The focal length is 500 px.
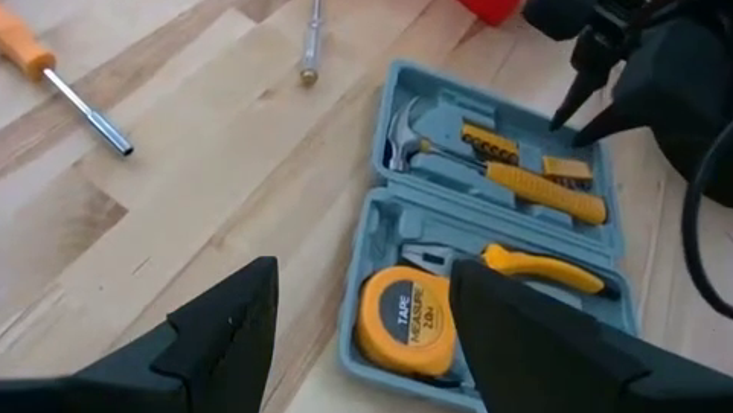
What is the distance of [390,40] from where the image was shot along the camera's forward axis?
1.461ft

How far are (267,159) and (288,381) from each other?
146 millimetres

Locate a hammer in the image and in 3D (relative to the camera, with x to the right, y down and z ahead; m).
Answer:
(492, 165), at (0.094, -0.031, 0.378)

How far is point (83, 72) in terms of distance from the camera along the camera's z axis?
315mm

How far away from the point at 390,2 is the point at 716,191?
0.36m

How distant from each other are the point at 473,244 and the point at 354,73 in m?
0.17

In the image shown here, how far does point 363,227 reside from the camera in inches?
12.34

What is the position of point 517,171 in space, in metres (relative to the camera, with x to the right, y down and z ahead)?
(0.113, -0.027, 0.383)

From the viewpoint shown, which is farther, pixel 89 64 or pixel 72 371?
pixel 89 64

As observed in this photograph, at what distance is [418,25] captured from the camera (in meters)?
0.47

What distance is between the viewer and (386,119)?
37.2cm

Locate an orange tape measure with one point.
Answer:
(409, 325)

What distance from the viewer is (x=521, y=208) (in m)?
0.38

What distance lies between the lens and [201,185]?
1.007 feet

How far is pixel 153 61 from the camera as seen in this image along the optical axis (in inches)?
13.38

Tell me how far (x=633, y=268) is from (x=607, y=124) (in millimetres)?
119

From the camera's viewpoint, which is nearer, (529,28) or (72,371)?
(72,371)

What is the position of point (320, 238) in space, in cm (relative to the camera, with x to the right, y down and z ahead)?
(-3.0, 2.1, 32.0)

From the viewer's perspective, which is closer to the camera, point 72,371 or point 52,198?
point 72,371
